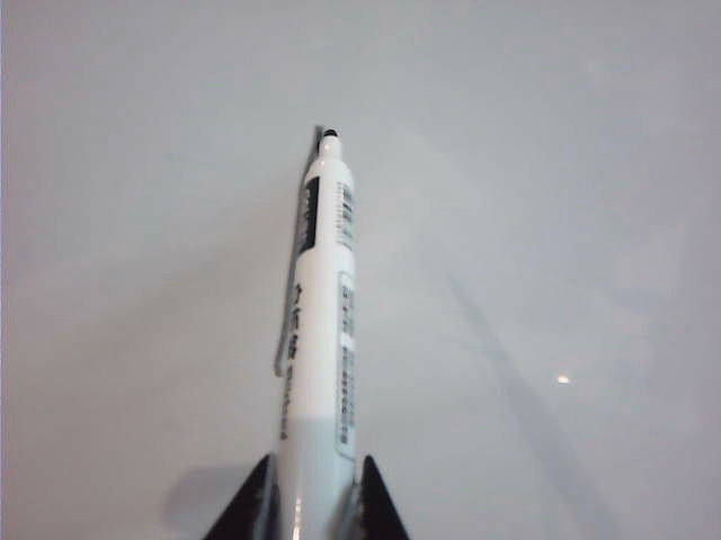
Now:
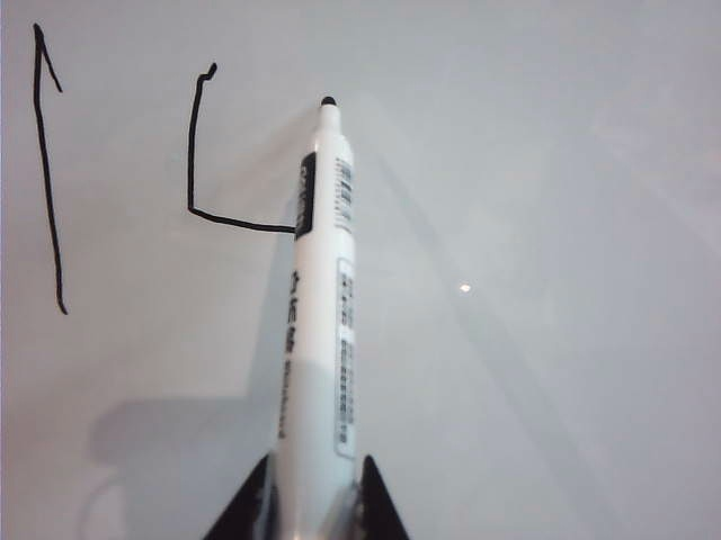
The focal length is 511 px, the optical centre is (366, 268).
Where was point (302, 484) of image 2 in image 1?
moved
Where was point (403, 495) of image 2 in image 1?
out of view
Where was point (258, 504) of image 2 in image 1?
on the gripper
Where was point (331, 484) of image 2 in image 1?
moved
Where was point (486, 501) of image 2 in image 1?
out of view
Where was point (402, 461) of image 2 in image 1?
out of view
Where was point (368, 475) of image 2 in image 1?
on the gripper
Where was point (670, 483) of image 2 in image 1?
out of view
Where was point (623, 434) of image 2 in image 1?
out of view
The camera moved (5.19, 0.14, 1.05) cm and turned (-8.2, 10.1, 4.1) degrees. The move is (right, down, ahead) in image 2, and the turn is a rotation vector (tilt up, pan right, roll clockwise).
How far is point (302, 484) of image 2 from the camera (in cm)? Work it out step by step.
In image 1: it moved, so can't triangulate
Depth ≈ 8.6 cm
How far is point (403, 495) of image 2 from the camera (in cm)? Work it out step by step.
In image 1: out of view, so can't triangulate
Depth ≈ 25.5 cm
